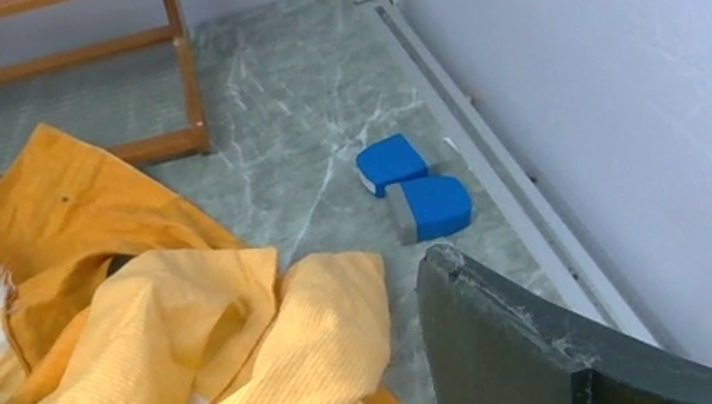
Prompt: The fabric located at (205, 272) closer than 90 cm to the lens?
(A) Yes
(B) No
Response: (A) Yes

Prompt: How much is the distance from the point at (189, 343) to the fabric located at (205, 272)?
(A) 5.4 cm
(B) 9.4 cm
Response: (A) 5.4 cm

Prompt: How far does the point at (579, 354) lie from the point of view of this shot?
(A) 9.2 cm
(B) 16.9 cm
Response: (A) 9.2 cm

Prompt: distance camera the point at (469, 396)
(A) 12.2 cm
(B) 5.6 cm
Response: (A) 12.2 cm

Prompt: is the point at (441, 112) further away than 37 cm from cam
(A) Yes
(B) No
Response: (A) Yes

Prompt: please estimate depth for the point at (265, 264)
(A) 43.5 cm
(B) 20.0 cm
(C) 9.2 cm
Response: (A) 43.5 cm

